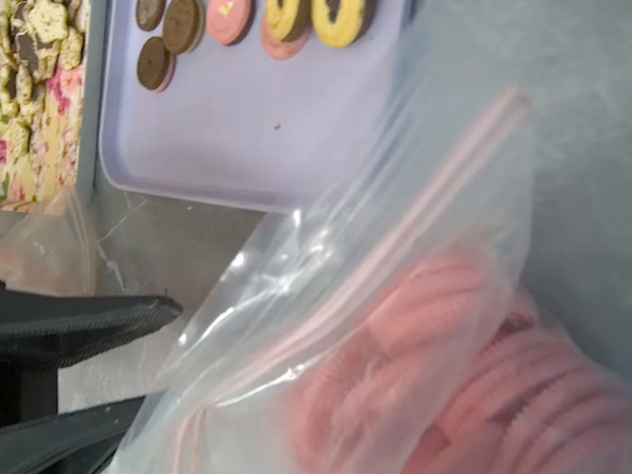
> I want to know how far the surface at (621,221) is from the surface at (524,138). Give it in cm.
3.8 cm
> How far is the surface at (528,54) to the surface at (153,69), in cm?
21.5 cm
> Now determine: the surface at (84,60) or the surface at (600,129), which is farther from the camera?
the surface at (84,60)
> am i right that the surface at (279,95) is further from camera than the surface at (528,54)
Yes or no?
yes
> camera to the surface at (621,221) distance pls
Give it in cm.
13.9 cm
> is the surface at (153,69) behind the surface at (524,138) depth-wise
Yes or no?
yes
